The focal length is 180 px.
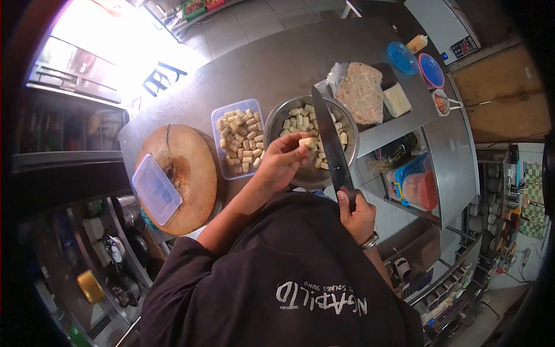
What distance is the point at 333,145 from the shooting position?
29.0 centimetres

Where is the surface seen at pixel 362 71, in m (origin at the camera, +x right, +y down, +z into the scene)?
(0.285, -0.378, 0.525)

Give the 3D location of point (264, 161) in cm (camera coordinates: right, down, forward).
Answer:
(-3.9, -2.5, 35.6)

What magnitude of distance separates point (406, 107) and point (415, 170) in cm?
73.3

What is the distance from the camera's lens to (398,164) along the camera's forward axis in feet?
3.678

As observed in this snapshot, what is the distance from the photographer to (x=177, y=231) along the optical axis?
524 mm

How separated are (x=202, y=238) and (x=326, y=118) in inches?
14.16

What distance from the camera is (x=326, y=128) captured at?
0.276 metres

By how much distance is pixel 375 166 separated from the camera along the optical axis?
1.341 metres

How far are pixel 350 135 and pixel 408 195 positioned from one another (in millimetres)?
857

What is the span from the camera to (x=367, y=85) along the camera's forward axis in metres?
0.526

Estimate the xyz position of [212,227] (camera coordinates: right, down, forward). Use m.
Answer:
(-0.164, 0.121, 0.370)

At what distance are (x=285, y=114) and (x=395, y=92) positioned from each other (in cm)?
42.8

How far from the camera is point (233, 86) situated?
583 millimetres

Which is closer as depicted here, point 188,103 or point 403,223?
point 188,103

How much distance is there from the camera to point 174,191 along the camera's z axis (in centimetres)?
51.7

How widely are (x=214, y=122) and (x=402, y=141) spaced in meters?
1.186

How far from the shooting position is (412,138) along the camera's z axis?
1035 mm

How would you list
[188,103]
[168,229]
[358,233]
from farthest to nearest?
[188,103] → [168,229] → [358,233]

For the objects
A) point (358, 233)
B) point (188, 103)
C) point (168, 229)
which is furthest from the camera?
point (188, 103)

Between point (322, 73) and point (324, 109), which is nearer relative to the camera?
point (324, 109)

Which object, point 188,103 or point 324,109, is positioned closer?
point 324,109

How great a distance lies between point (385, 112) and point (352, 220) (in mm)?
472
